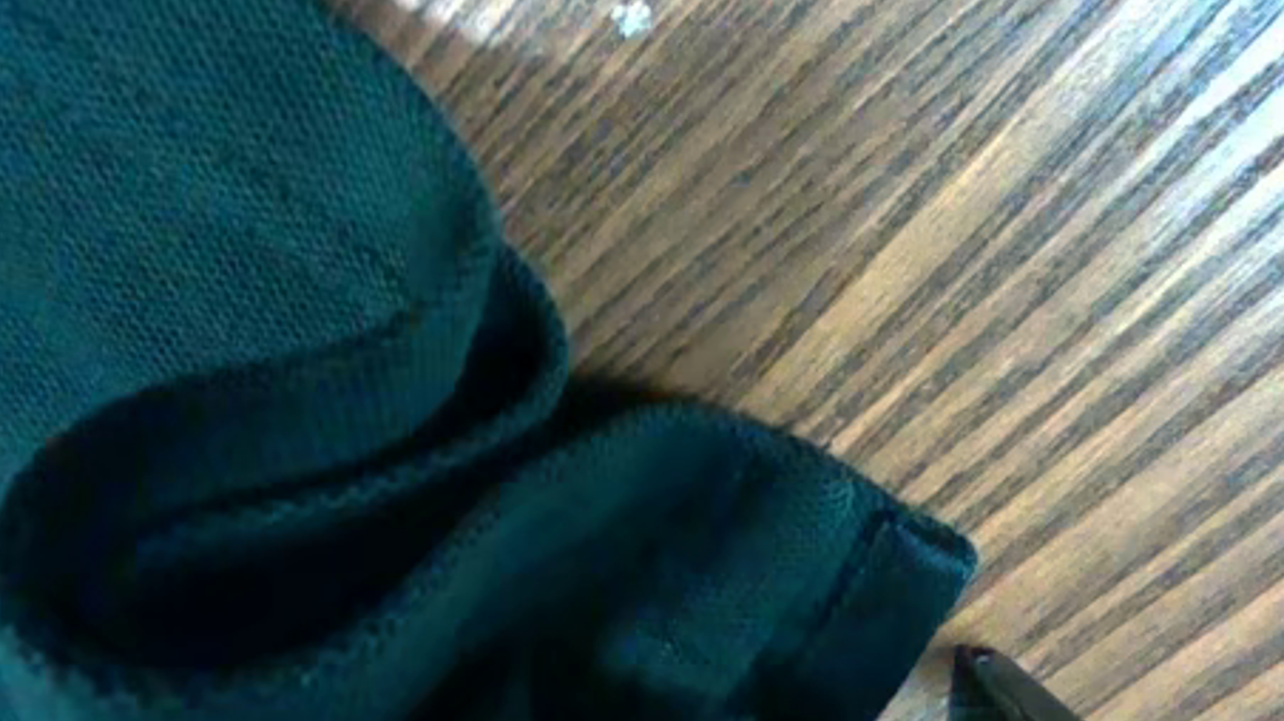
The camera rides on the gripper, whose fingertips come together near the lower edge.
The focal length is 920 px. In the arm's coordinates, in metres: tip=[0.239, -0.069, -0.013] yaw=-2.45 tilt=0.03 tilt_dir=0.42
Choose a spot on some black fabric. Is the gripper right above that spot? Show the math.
Black fabric: pixel (265, 498)
Where the gripper would land: (762, 693)
Gap right in the image ≈ -0.040 m
Gap up in the image ≈ 0.030 m
Image right, in the arm's axes = (cos(yaw), sin(yaw)) = (cos(-2.45), sin(-2.45)) = (-0.770, -0.638)
Image up, in the arm's axes = (-sin(yaw), cos(yaw)) = (0.638, -0.770)
Move = gap right × image right + gap up × image up = -0.040 × (-0.770, -0.638) + 0.030 × (0.638, -0.770) = (0.050, 0.002) m
New position = tip + move = (0.239, -0.069) + (0.050, 0.002) = (0.289, -0.067) m
Distance to move = √(0.050² + 0.002²) = 0.050 m
Lined up (within 0.02 m)? 0.050 ≥ 0.02, so no
